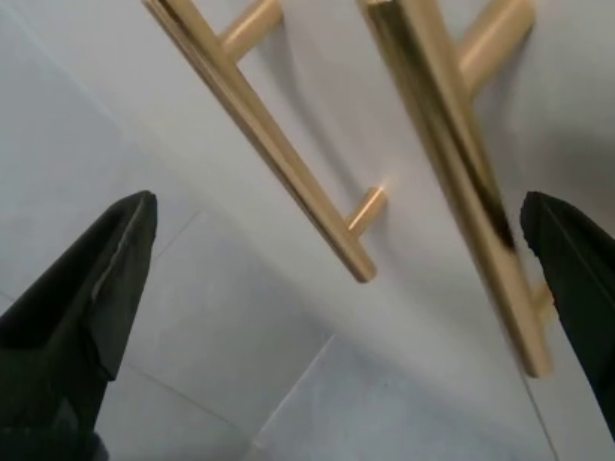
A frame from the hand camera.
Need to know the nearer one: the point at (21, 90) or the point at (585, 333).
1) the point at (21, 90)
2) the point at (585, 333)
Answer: 2)
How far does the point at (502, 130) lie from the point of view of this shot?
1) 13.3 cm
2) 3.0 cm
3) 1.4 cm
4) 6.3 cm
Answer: 1)
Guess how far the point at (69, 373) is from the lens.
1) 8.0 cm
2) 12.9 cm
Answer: 1)
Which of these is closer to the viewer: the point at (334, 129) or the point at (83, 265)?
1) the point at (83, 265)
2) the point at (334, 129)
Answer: 1)
